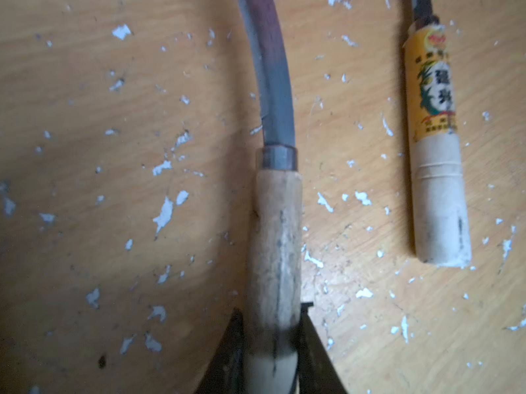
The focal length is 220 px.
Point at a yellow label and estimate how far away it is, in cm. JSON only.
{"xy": [427, 70], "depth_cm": 12.5}
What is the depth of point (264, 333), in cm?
7.8
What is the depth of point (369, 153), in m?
0.13
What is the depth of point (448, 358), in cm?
13.3
